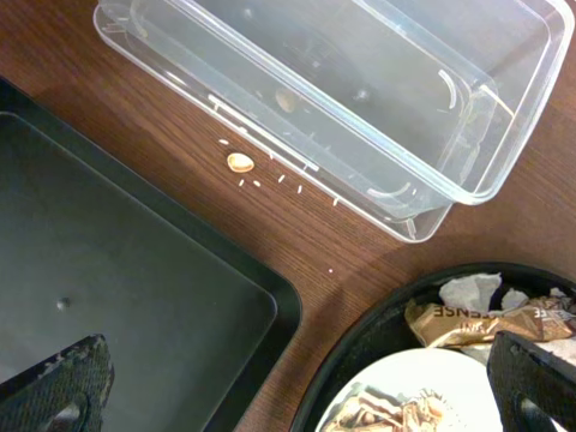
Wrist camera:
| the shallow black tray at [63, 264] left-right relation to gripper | left |
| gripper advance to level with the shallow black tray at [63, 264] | 15.1 centimeters |
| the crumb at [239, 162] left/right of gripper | left |
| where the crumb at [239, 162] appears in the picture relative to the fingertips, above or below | above |
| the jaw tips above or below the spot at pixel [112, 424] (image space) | above |
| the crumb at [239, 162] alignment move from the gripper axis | left by 5.1 centimeters and down by 2.5 centimeters |
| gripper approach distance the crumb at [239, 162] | 22.5 centimeters |
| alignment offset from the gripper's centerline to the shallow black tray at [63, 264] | left by 16.4 centimeters and down by 7.3 centimeters |
